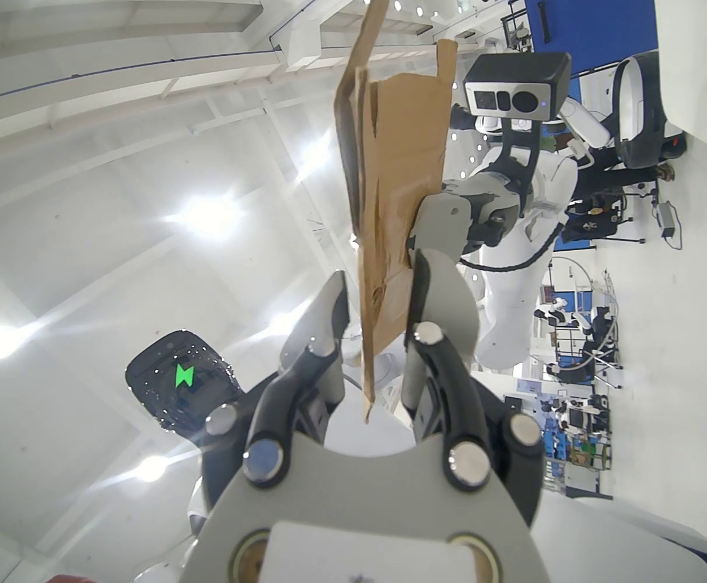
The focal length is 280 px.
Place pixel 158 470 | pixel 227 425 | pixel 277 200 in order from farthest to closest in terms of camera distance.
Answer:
pixel 277 200
pixel 158 470
pixel 227 425

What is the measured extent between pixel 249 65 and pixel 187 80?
1040mm

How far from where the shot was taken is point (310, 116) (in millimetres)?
5266

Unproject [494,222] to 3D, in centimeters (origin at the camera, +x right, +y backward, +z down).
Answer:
(10.7, -20.3, -5.1)

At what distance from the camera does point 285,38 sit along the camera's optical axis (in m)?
4.49

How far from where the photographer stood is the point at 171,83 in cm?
364.3

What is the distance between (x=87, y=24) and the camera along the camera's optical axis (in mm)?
2739

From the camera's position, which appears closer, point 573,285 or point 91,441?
point 91,441

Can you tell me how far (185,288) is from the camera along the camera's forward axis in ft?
13.93

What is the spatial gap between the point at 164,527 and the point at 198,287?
3.49m

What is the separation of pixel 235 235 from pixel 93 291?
2.04 metres

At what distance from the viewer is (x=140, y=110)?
3.64 m

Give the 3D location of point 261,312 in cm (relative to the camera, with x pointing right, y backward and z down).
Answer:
(-157.6, -506.8, 38.4)

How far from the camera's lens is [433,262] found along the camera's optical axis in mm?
110

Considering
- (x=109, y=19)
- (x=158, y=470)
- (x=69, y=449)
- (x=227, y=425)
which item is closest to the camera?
(x=227, y=425)

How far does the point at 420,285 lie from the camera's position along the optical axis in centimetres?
10.5

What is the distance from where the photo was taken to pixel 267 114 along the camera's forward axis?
4.82 m

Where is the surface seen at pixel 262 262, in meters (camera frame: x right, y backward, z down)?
(-1.559, -4.998, -0.506)

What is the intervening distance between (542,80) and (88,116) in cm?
506.4

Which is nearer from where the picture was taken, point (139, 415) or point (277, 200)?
point (139, 415)

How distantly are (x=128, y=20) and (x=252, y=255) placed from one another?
136.62 inches

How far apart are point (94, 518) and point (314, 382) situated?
18.315 feet

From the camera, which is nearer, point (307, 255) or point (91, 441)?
point (91, 441)
